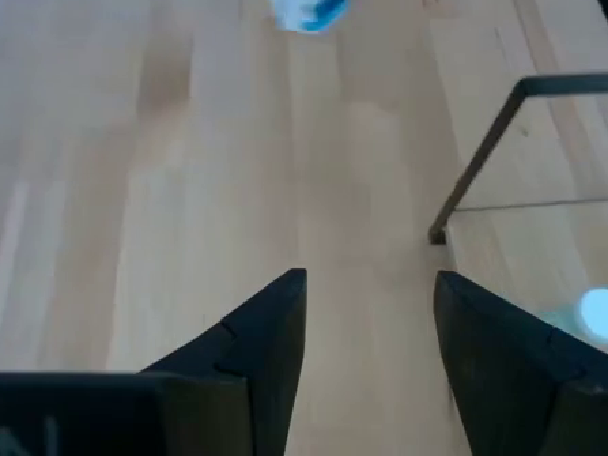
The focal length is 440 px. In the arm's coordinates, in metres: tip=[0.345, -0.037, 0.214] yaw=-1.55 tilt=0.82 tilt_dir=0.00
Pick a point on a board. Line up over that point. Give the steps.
Board: at (167, 170)
Spot straight below the gripper: (344, 387)
Error right in the picture ≈ -0.147 m
Error up in the picture ≈ 0.171 m
Picture right, in the arm's axes = (cos(yaw), sin(yaw)) = (cos(-1.55), sin(-1.55)) = (0.021, -1.000)
Picture up, in the arm's axes = (-sin(yaw), cos(yaw)) = (1.000, 0.021)
Move = error right × picture right + error up × picture up = -0.147 × (0.021, -1.000) + 0.171 × (1.000, 0.021) = (0.168, 0.151) m
New position = tip + move = (0.345, -0.037) + (0.168, 0.151) = (0.513, 0.114) m
Distance to move = √(0.168² + 0.151²) = 0.226 m
Already lined up (within 0.02 m)? 0.226 ≥ 0.02, so no
